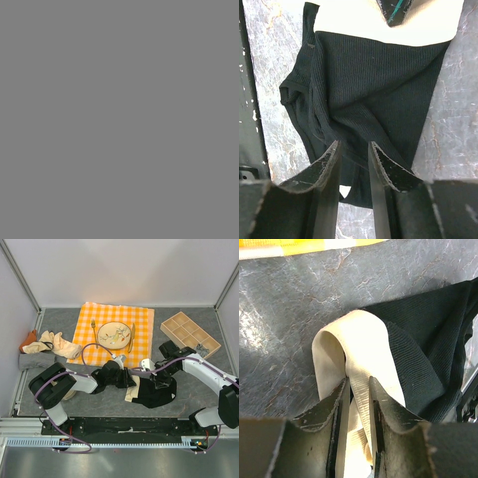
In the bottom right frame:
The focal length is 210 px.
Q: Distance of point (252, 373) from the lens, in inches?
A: 4.2 in
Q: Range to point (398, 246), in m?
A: 0.168 m
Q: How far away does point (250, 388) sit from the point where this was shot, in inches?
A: 4.2 in
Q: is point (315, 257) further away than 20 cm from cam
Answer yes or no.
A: no
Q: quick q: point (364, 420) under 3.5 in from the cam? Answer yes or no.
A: no
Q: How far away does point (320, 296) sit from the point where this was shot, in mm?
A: 127 mm
